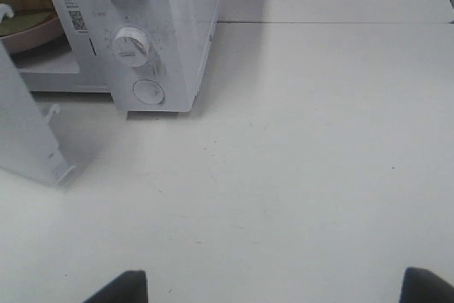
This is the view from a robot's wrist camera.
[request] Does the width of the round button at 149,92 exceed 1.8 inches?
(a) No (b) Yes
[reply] a
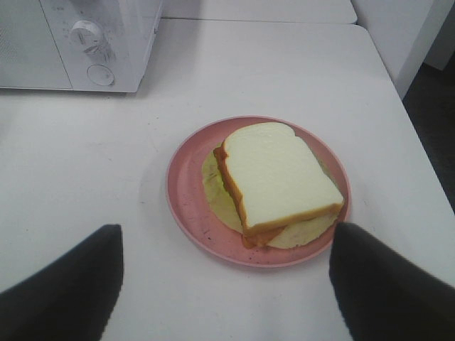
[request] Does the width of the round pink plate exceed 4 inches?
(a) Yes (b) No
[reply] a
